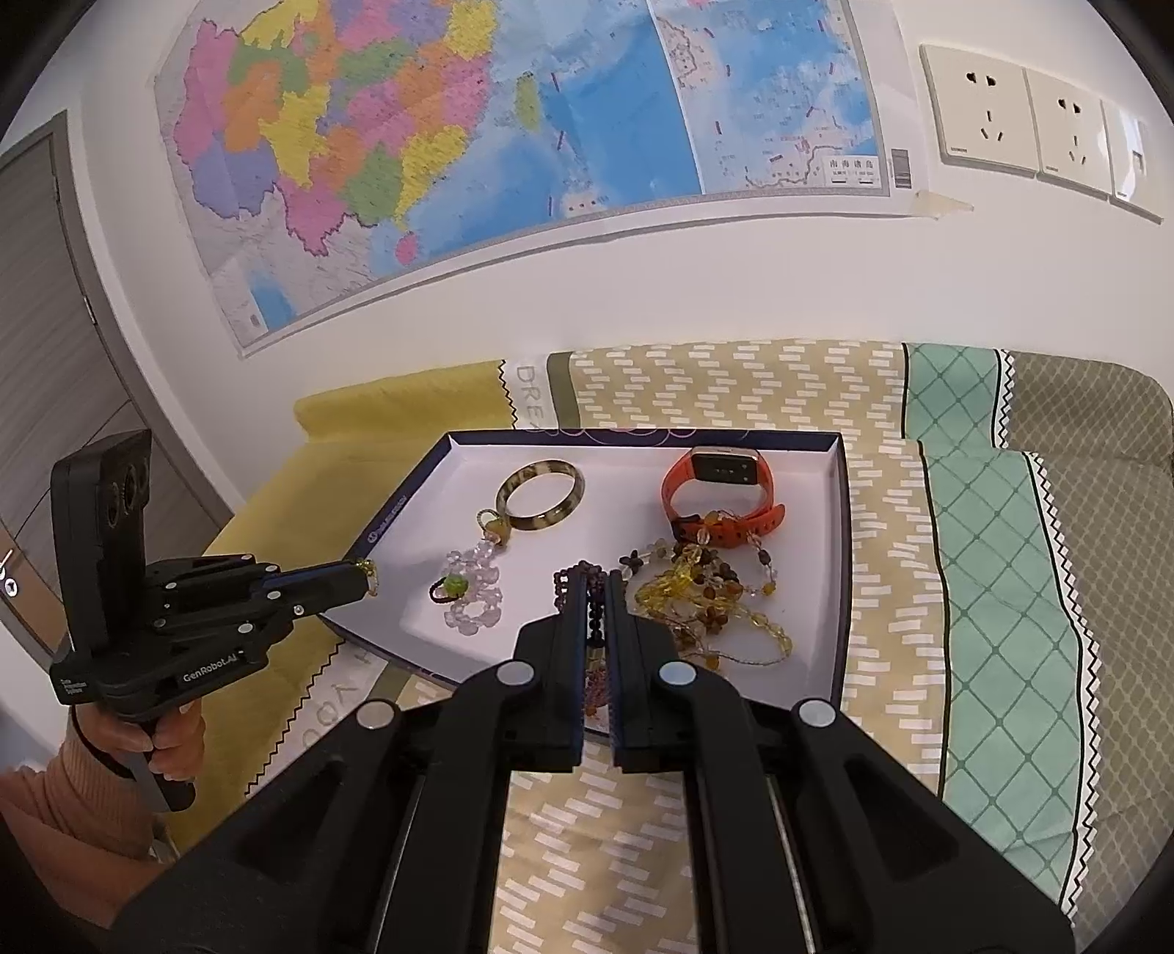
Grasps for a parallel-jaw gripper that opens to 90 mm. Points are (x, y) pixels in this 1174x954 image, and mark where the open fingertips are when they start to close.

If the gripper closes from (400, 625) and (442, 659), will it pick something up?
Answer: No

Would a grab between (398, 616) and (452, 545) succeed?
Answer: No

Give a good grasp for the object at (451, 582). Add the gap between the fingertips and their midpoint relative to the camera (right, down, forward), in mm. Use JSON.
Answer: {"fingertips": [[426, 619], [480, 571]], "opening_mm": 46, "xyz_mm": [-84, 75, 259]}

